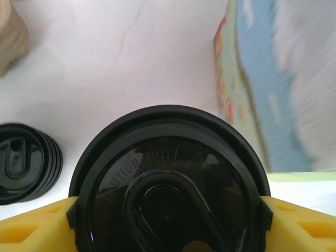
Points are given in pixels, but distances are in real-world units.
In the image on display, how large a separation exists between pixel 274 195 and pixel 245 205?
0.868ft

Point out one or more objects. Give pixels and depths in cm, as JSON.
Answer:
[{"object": "takeout coffee", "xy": [171, 177], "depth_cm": 8.3}]

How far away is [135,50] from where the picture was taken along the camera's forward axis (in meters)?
0.34

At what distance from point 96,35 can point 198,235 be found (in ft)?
1.09

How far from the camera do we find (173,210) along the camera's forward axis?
0.08 meters

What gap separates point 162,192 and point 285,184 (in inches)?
11.52

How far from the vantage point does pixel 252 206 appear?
0.08m

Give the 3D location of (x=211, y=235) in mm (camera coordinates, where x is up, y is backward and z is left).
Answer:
(-40, -81, -16)

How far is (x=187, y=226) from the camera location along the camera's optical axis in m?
0.08

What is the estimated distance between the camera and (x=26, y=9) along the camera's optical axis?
13.18 inches

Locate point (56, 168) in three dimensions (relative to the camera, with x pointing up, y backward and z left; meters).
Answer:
(-0.053, -0.270, 0.138)

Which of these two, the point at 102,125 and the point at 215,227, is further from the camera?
the point at 102,125

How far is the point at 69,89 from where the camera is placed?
0.32 metres

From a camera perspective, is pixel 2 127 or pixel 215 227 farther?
pixel 2 127

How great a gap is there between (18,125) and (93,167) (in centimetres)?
22.2

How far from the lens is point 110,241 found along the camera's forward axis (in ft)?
0.27

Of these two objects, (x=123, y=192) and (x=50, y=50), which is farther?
(x=50, y=50)

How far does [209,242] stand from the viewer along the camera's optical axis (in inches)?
3.19
